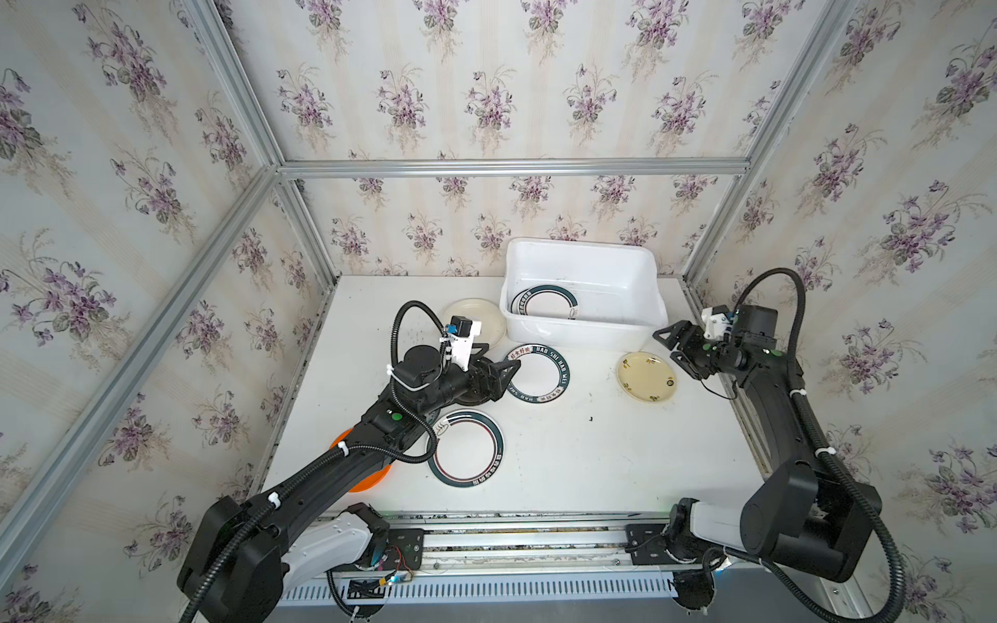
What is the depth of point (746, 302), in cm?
104.0
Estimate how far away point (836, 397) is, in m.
0.768
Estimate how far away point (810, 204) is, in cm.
83.6
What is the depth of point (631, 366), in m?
1.021
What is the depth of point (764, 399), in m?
0.530
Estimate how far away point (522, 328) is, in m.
1.070
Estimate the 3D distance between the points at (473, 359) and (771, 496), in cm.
50.8
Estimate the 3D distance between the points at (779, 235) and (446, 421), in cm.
92.5
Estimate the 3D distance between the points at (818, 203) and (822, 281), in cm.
16.9
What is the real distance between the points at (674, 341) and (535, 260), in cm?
50.6
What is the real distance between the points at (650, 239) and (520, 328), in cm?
52.2
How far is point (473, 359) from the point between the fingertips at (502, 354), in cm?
6.4
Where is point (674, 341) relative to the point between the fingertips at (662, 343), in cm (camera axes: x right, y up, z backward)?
-1.3, 1.2, 8.6
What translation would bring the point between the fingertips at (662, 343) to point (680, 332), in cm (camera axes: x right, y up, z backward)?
-0.4, 3.1, 9.1
